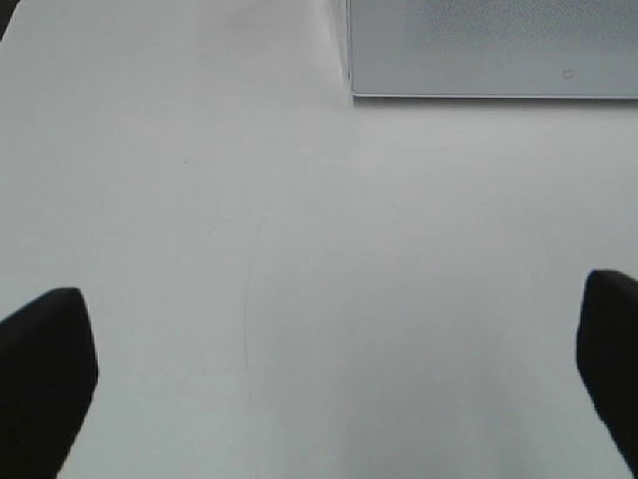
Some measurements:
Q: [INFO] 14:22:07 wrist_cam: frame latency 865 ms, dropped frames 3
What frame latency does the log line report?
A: 865 ms
Q: what's the gap in depth from the surface at column 554, row 428 to the bare white table at column 251, row 237
A: Roughly 8.9cm farther from the camera.
Q: From the camera, how far is the surface at column 405, row 132?
A: The camera is 43.3cm from the surface at column 405, row 132.
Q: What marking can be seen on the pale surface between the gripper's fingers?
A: There is a faint, thin, slightly curved line on it.
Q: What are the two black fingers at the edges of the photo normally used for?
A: Gripping and picking up objects
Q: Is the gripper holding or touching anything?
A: No, the gripper's jaws are open with nothing between them.
Q: What's the distance from my viewpoint to the surface at column 99, row 354?
A: It's about 34.5cm away.
